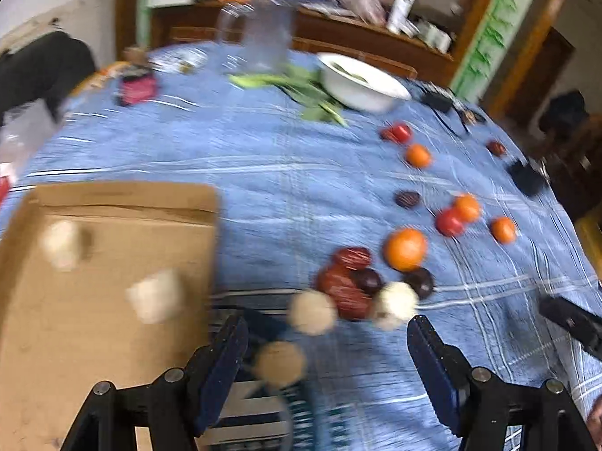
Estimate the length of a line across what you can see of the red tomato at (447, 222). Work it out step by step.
Actual size: about 3.0 cm
Endpoints: (442, 210), (455, 237)
Size in the image = sqrt((455 - 442)^2 + (237 - 210)^2) = 30 px
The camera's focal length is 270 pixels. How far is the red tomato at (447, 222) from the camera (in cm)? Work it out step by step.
Distance = focal length * actual size / size in the image = 270 * 3.0 / 30 = 27.0 cm
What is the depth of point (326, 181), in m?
0.265
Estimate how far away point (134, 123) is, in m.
0.242
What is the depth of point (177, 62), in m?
0.369
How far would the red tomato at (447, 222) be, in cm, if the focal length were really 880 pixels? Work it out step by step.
Distance = focal length * actual size / size in the image = 880 * 3.0 / 30 = 88.0 cm
